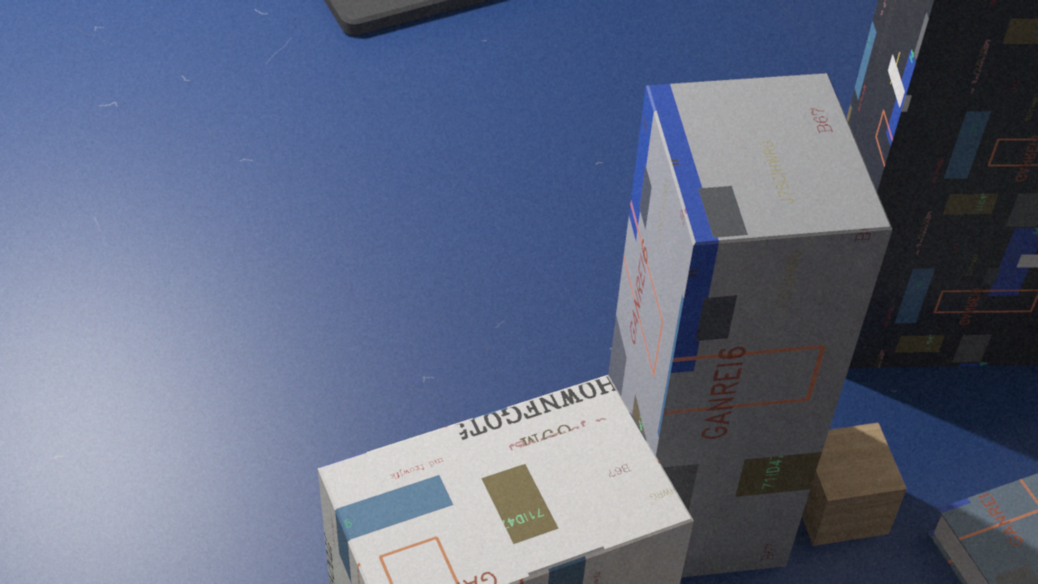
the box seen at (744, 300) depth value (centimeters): 52.7
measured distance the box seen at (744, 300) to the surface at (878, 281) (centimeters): 18.8
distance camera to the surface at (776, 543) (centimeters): 65.2
